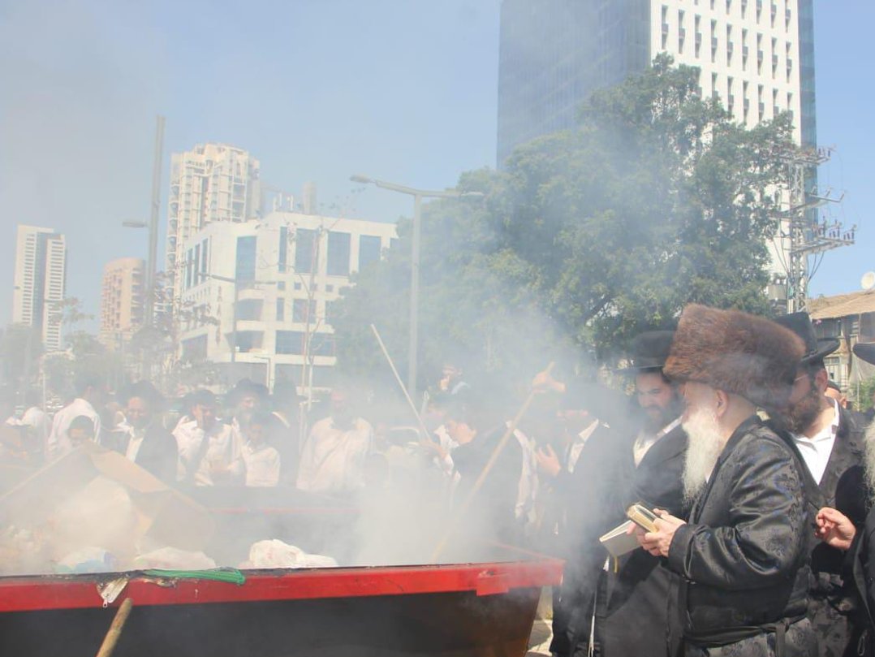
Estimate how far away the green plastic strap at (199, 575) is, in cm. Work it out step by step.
Edges: (141, 571), (245, 579)
Physical size ~ 26.6 cm
Size in the image = sqrt((245 - 141)**2 + (579 - 571)**2) = 104 px
Focal length ~ 730 px
Distance from the camera = focal length * physical size / size in the image = 730 * 26.6 / 104 = 186.7 cm
